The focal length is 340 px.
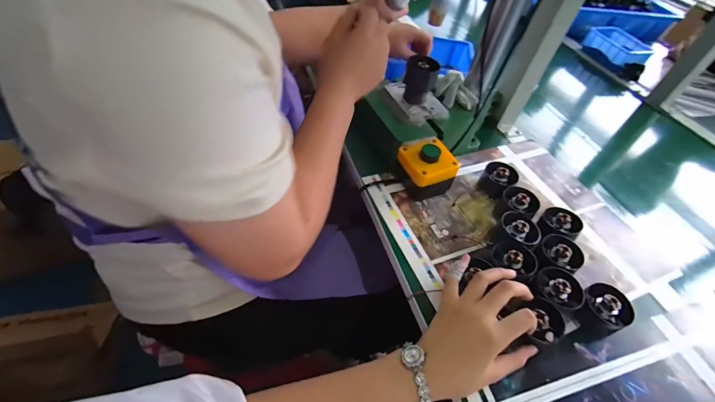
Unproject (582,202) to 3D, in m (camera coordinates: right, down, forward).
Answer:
(0.350, 0.003, 0.522)

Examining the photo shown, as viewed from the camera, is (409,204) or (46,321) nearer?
(409,204)

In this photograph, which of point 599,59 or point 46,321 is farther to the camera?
point 46,321

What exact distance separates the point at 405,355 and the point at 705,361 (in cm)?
34.0

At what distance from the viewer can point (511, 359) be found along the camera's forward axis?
1.095ft

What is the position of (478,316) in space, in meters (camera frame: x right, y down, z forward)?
(0.117, 0.111, 0.323)

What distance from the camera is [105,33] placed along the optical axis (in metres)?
0.206

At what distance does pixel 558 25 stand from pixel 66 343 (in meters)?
1.268

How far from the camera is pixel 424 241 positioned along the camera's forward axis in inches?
17.72

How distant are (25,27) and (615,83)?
43.60 inches

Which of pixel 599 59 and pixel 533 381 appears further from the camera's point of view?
pixel 599 59

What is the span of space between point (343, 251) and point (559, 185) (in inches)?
14.46

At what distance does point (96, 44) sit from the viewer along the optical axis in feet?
0.677

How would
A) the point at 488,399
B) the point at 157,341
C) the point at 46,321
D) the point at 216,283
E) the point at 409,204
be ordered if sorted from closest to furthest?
the point at 488,399 → the point at 216,283 → the point at 409,204 → the point at 157,341 → the point at 46,321

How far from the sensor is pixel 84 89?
0.743 feet

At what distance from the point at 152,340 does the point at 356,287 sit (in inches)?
15.54

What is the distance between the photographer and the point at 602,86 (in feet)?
2.939

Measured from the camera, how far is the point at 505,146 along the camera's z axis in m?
0.596

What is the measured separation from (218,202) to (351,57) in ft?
0.847

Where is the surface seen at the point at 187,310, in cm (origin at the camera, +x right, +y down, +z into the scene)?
(-23.0, 14.8, 45.5)

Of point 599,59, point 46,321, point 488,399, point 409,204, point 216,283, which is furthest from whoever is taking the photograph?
point 46,321

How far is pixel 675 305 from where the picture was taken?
1.392ft

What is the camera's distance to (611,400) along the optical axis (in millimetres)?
341
